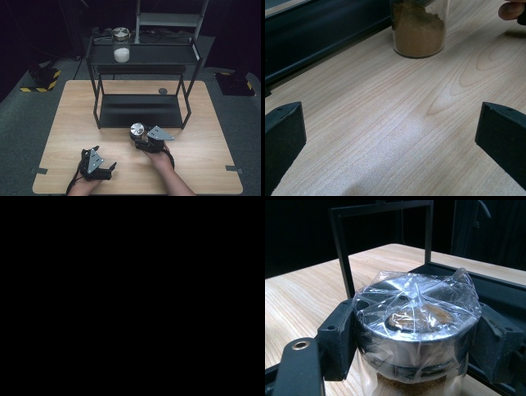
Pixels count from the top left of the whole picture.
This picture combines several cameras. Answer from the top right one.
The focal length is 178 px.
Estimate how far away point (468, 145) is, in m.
0.16
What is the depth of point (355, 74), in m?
0.26
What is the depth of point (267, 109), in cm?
22.7
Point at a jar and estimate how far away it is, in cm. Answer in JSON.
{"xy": [419, 33], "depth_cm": 23.4}
